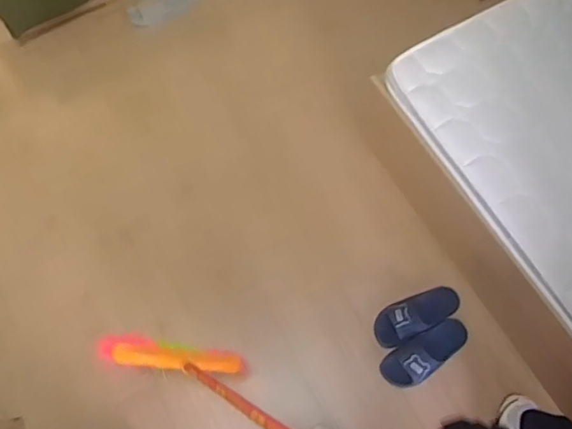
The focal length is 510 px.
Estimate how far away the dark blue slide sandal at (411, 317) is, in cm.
156.0
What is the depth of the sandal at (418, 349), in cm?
151.8
